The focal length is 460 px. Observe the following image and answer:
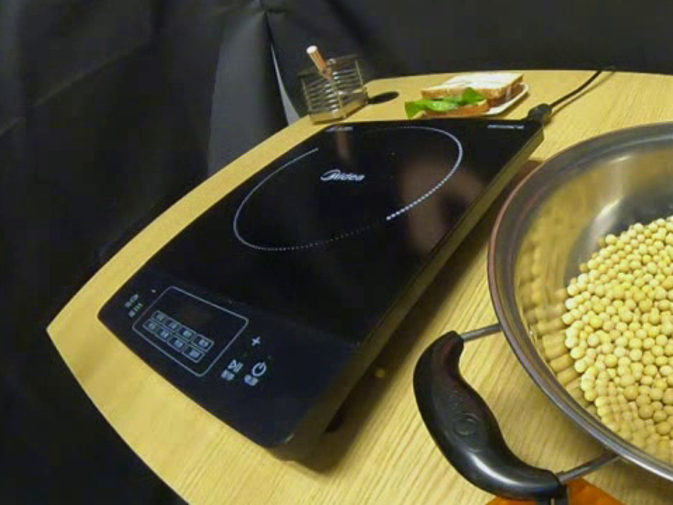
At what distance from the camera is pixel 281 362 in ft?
0.73

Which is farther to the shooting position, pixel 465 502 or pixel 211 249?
pixel 211 249

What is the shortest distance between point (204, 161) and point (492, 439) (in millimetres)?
1023

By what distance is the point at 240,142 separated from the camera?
3.515 feet

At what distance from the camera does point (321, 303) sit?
24.9 cm

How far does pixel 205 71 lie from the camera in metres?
0.98

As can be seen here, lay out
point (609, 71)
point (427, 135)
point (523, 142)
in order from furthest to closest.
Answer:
point (609, 71)
point (427, 135)
point (523, 142)

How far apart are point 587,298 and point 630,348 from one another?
0.04m

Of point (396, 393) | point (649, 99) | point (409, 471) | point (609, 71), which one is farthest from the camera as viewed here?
point (609, 71)

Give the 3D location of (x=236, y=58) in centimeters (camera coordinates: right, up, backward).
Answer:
(-30.3, 52.0, -101.3)

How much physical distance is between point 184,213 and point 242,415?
421 mm

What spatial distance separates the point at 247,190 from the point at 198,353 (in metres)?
0.21

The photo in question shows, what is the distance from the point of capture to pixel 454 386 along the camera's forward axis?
14.4 cm

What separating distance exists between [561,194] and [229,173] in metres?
0.50

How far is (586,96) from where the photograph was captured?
500 millimetres

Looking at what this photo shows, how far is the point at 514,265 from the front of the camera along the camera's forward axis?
186 millimetres

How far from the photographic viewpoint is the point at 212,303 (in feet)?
0.95

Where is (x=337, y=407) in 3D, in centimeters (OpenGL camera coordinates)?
(-0.4, -8.0, -20.4)

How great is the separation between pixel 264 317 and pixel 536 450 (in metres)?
0.17

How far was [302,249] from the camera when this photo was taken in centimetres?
30.0

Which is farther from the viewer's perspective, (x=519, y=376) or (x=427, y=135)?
(x=427, y=135)

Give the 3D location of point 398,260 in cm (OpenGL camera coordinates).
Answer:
(3.5, -0.5, -25.5)

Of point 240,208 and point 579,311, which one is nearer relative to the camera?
point 579,311
